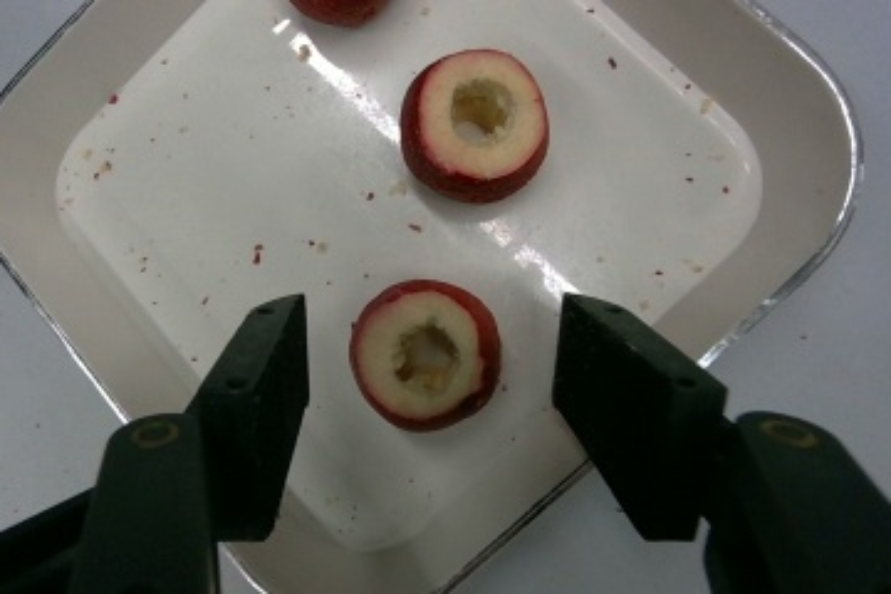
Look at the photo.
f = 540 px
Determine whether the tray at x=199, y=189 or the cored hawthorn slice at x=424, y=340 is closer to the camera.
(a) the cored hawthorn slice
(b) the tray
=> a
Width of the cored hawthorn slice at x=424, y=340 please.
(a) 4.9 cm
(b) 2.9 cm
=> b
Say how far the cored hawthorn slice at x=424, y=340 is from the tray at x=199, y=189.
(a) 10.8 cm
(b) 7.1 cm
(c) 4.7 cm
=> b
